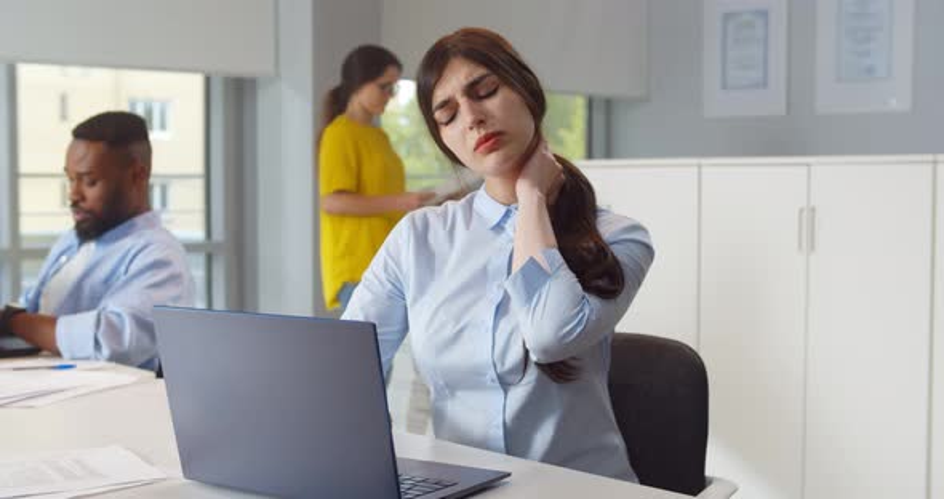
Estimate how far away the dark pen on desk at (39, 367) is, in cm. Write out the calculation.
Endpoints: (2, 369), (76, 365)
Physical size ≈ 14.8 cm
Apparent size = √((76 − 2)² + (369 − 365)²) = 74 px
Focal length ≈ 1130 px
Distance from the camera = focal length × physical size ÷ apparent size = 1130 × 14.8 ÷ 74 = 226.0 cm
